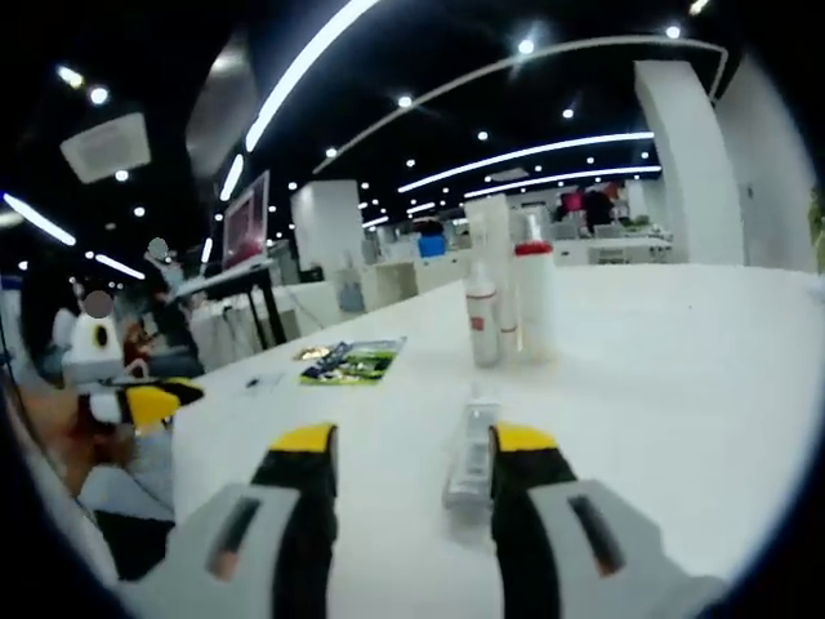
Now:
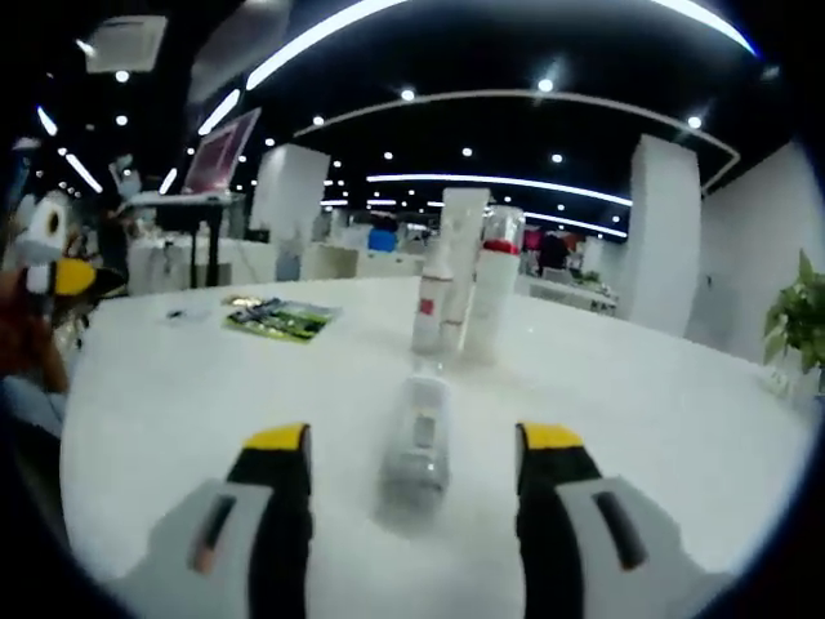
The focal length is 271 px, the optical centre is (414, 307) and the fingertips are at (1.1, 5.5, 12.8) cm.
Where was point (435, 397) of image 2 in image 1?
[488, 419]
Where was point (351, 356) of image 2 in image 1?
[419, 387]
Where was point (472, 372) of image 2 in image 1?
[534, 373]
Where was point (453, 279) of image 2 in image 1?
[495, 292]
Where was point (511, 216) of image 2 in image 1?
[532, 213]
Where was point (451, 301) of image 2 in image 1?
[500, 311]
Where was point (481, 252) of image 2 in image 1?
[514, 259]
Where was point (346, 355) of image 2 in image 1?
[414, 387]
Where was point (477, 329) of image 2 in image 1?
[530, 331]
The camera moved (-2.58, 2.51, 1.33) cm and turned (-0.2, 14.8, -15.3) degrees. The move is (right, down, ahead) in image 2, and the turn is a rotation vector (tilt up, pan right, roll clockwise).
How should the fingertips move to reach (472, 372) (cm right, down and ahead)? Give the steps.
Same point in image 1: (534, 373)
Lens distortion: too large to triangulate
Depth ≈ 26.8 cm
Right of the camera ≈ 6.0 cm
Down from the camera ≈ 6.6 cm
From the fingertips = (right, down, depth) - fingertips = (6.0, 6.6, 26.8) - (1.1, 5.5, 12.8) = (4.9, 1.1, 14.0) cm
Between the fingers? no
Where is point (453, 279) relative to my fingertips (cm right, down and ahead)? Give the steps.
Same point in image 1: (495, 292)
Lens distortion: too large to triangulate
Depth ≈ 28.6 cm
Right of the camera = (x - centre x) × depth / focal length = (453 - 414) × 28.6 / 271 = 4.1 cm
Down from the camera = (y - centre y) × depth / focal length = (279 - 307) × 28.6 / 271 = -3.0 cm
From the fingertips = (right, down, depth) - fingertips = (4.1, -3.0, 28.6) - (1.1, 5.5, 12.8) = (3.0, -8.5, 15.8) cm
Between the fingers? no
